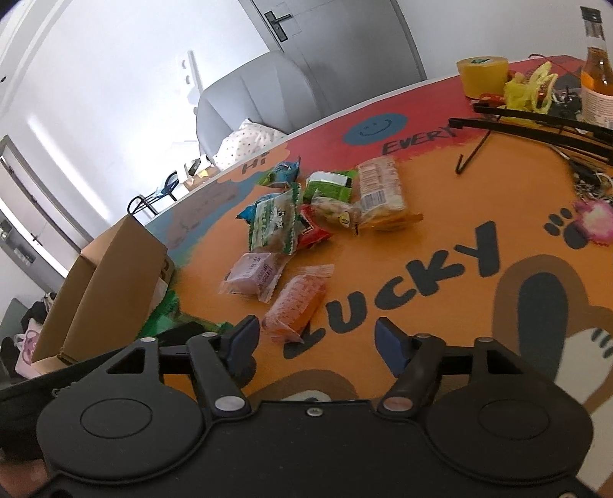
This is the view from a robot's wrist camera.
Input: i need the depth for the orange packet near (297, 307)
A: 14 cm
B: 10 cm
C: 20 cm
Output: C: 20 cm
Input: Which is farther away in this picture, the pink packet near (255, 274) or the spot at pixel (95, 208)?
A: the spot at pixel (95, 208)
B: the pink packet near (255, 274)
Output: A: the spot at pixel (95, 208)
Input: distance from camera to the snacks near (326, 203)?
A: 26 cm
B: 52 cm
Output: A: 26 cm
